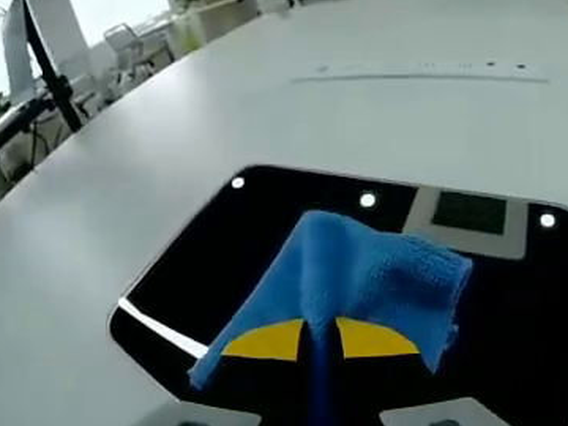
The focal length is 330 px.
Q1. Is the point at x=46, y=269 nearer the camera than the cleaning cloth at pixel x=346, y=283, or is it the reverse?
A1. The cleaning cloth at pixel x=346, y=283

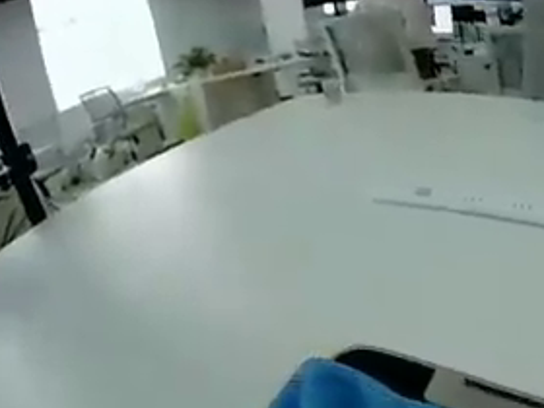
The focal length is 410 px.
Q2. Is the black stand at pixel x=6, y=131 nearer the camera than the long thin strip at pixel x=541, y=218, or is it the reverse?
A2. The long thin strip

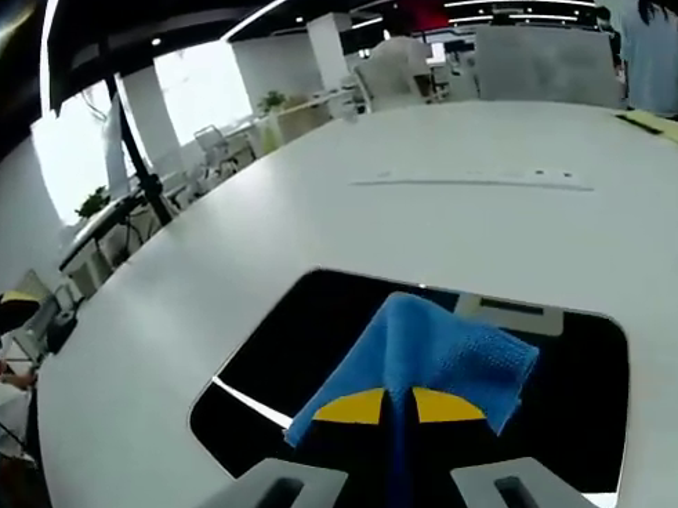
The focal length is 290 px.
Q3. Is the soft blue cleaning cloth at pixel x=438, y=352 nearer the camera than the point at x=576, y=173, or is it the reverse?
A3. The soft blue cleaning cloth at pixel x=438, y=352

